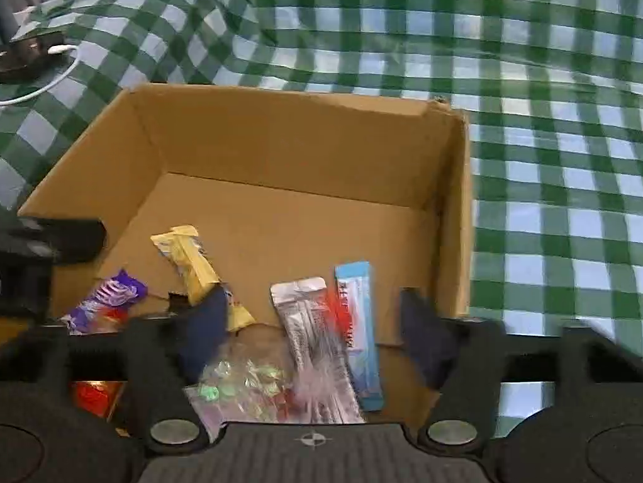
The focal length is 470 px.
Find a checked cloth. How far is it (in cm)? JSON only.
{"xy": [602, 45], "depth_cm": 49.5}
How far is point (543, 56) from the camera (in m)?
0.531
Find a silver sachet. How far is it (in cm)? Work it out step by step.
Location: (313, 342)
Edges: (292, 358), (345, 348)
Apparent span = √((345 − 292)² + (358 − 348)²) = 54 px
True span ≈ 3.4 cm
Depth = focal length × true span / apparent span = 470 × 3.4 / 54 = 29.6 cm
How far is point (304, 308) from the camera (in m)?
0.318
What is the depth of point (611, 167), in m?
0.424
